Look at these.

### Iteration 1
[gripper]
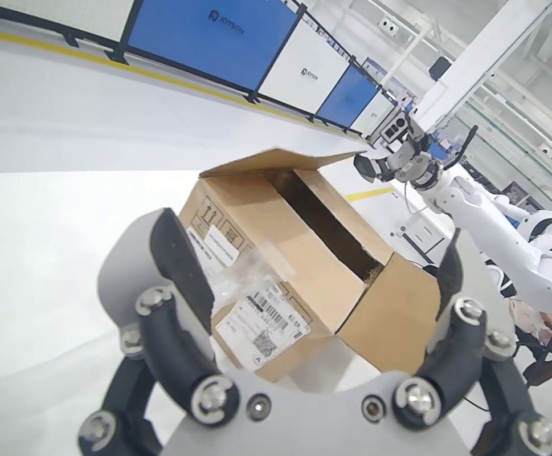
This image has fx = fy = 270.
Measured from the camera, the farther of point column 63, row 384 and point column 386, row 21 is point column 386, row 21.

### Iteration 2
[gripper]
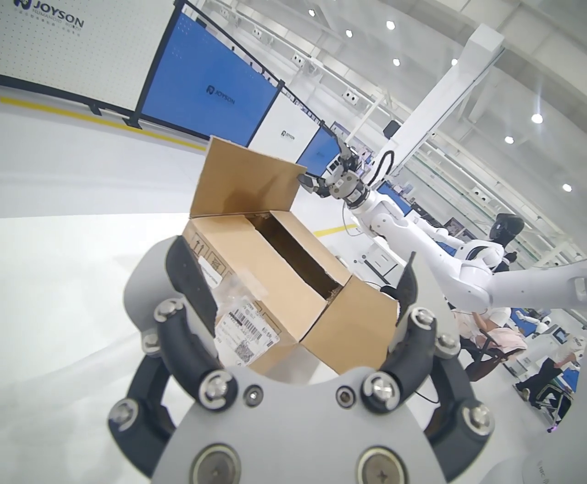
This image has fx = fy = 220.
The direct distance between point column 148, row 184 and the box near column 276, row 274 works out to 1.65m.
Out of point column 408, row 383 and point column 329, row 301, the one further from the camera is point column 329, row 301.
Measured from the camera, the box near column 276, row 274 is 0.34m away.
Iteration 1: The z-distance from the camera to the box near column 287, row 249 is 0.32m.
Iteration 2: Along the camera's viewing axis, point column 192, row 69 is 1.94m out.
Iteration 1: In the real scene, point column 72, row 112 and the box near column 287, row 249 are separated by 1.68m, point to point.
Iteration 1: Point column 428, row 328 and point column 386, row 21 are 7.15m apart.
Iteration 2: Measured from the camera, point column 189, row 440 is 0.05m away.
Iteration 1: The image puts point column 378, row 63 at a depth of 5.61m.
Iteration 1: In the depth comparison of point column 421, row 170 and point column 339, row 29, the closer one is point column 421, row 170.
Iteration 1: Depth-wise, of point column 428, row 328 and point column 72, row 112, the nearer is point column 428, row 328.
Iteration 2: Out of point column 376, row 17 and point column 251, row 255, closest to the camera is point column 251, row 255.
